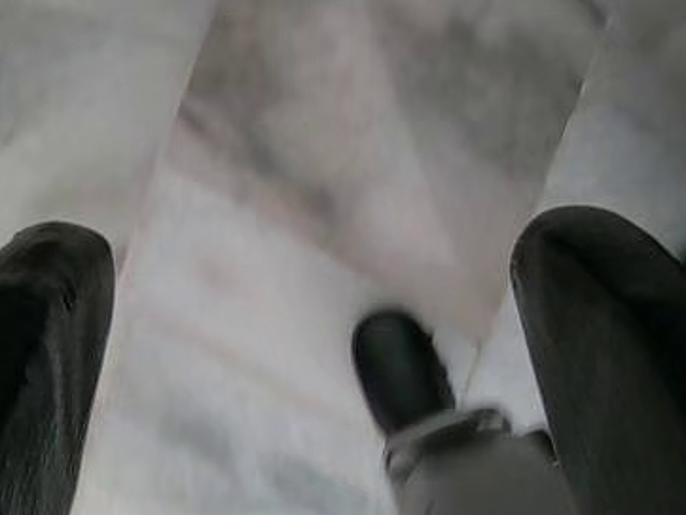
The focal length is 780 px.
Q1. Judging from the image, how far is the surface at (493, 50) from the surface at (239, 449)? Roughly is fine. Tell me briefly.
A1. 392 mm or so.

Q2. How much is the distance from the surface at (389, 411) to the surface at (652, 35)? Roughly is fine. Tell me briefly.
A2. It's about 372 mm.

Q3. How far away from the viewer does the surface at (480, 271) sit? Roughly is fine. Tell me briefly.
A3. 653 mm or so.

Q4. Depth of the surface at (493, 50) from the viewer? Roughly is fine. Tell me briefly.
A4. 640 mm, roughly.

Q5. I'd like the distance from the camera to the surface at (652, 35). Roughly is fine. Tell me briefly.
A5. Estimated at 646 mm.

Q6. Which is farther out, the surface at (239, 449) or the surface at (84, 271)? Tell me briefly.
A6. the surface at (239, 449)

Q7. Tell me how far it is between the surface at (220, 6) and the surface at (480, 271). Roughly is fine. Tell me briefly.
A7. Around 307 mm, point to point.

